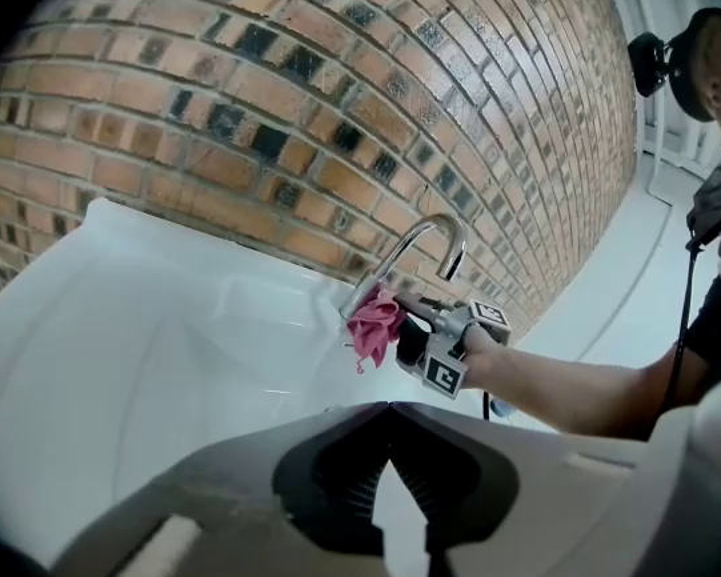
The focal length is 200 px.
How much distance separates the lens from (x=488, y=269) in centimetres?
56.5

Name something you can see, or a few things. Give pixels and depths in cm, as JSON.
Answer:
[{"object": "faucet", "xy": [452, 232], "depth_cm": 23.5}]

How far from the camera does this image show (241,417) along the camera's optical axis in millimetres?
261

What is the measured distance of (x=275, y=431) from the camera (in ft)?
0.228

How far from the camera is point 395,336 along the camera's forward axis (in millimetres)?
338

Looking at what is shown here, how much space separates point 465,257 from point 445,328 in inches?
12.87

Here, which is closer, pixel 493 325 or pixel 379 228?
pixel 493 325

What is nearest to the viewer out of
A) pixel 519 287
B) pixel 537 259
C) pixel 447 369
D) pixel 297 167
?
pixel 447 369

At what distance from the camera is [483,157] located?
343 millimetres

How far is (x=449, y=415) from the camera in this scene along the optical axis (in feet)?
0.258

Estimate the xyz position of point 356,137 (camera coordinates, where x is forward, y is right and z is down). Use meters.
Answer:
(0.277, -0.010, -0.237)

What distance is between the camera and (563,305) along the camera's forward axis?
0.942m

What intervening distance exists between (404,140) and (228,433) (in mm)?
543

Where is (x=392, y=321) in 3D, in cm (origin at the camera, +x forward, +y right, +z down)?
(33.0, 5.3, 5.6)

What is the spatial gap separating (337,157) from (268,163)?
106 mm

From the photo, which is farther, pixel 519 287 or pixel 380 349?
pixel 519 287

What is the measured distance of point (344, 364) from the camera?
38.0 cm

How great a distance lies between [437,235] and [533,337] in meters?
1.235
